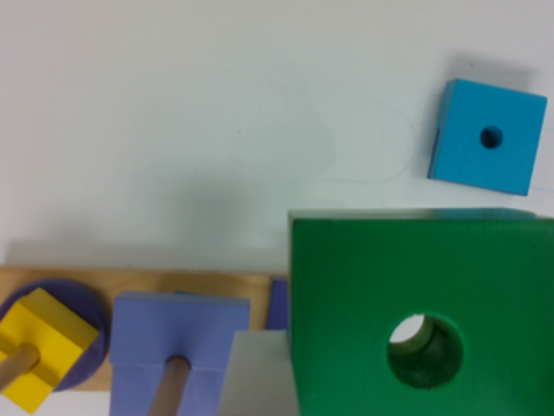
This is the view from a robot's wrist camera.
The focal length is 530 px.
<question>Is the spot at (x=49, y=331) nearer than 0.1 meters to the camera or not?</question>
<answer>Nope.</answer>
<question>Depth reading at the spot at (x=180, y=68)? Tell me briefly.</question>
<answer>Looks like 0.386 meters.</answer>
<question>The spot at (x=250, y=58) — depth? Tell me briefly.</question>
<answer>About 0.387 meters.</answer>
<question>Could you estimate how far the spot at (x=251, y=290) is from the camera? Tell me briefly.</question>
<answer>It's 0.379 meters away.</answer>
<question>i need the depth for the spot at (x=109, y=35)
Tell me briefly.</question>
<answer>Approximately 0.382 meters.</answer>
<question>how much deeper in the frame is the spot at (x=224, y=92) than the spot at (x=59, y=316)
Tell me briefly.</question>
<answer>0.052 meters behind.</answer>
